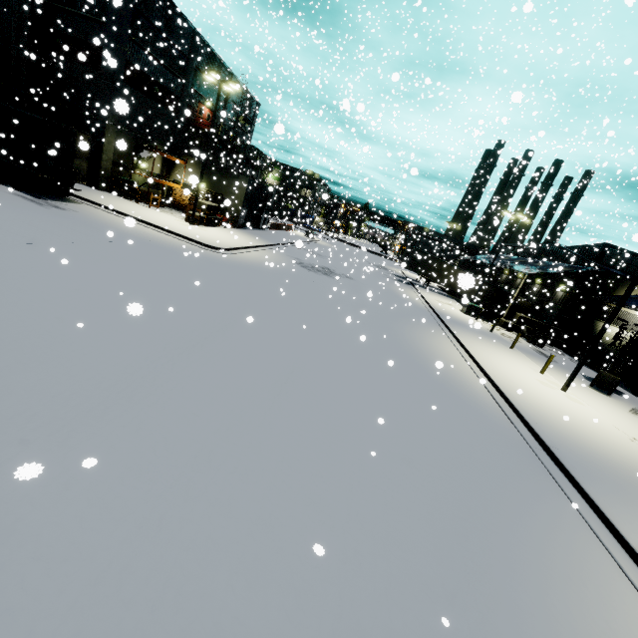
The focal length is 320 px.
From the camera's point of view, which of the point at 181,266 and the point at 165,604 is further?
the point at 181,266

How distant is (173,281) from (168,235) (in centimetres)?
873

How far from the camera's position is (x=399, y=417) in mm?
8422

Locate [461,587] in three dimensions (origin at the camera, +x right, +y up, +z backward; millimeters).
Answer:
(2009, -3800, -4512)

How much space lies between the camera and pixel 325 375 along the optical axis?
9219 millimetres

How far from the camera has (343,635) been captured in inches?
139

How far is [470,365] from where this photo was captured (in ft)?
49.8

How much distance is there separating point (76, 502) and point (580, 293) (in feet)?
129

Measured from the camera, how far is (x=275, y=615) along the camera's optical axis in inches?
137

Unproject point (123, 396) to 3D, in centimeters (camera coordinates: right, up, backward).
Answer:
(-352, -139, -573)

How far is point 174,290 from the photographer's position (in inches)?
447

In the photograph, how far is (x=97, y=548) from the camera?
3.48 metres

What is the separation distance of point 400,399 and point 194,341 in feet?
19.8

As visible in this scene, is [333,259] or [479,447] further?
[333,259]

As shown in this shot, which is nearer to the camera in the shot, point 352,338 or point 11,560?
point 11,560

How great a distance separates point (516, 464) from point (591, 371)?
23739 millimetres

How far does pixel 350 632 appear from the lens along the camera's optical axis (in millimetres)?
3570

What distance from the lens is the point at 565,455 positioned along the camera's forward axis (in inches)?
358

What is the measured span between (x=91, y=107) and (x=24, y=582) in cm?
3019

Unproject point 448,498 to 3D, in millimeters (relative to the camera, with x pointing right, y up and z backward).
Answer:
(2483, -3461, -6137)

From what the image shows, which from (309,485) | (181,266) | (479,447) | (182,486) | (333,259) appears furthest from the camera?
(333,259)

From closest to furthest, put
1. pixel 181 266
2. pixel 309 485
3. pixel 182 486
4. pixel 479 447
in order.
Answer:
pixel 182 486 → pixel 309 485 → pixel 479 447 → pixel 181 266

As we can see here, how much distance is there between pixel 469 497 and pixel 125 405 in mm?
6745
